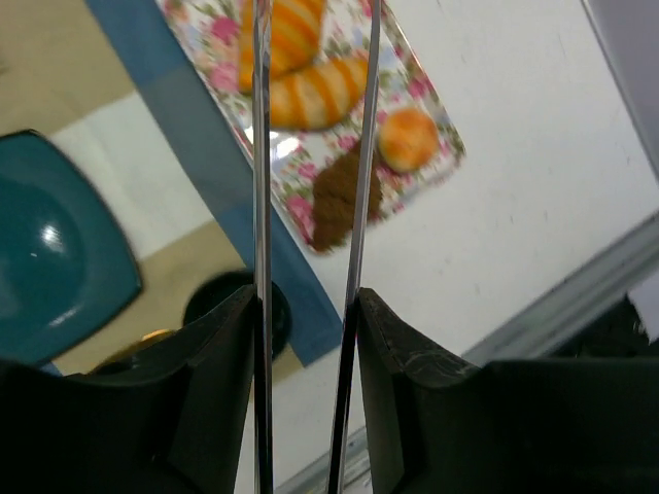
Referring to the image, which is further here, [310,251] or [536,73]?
[536,73]

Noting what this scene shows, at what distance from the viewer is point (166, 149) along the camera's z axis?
1.273 feet

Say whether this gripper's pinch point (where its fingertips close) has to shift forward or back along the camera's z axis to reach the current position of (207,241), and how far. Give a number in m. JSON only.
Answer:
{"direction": "forward", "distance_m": 0.250}

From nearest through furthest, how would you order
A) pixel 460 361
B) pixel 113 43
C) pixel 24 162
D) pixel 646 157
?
pixel 460 361 → pixel 24 162 → pixel 113 43 → pixel 646 157

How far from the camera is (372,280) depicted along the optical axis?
0.447m

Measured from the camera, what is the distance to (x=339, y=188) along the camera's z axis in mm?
387

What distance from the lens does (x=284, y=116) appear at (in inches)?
15.44

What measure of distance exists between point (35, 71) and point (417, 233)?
40.5 cm

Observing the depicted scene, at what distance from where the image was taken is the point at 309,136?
424mm

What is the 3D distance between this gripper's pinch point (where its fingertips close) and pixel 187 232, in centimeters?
27.8

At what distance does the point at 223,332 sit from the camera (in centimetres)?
10.4

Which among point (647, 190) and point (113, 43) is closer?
point (113, 43)

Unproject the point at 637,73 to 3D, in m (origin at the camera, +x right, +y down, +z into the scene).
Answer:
(0.434, -0.244, 0.549)

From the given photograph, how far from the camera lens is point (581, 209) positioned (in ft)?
1.688

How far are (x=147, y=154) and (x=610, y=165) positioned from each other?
1.845ft

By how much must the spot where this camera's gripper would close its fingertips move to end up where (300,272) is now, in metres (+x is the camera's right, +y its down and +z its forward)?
(-0.017, 0.005, 0.272)

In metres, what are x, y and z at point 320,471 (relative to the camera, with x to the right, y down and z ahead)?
(-0.001, 0.242, 0.440)

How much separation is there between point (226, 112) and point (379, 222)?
7.74 inches

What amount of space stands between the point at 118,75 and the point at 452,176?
0.363 m

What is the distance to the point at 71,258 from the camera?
36.1 cm

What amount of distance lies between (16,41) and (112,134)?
0.109 metres

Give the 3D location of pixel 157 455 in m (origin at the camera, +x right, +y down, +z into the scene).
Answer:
(-0.027, 0.034, 0.067)

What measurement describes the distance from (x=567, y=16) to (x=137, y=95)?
521mm

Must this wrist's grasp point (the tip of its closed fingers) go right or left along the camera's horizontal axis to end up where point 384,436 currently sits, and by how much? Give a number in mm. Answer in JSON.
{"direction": "right", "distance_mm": 20}

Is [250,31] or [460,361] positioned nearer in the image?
[460,361]

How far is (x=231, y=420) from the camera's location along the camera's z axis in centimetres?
11.5

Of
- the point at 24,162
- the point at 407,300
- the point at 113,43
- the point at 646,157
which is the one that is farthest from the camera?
the point at 646,157
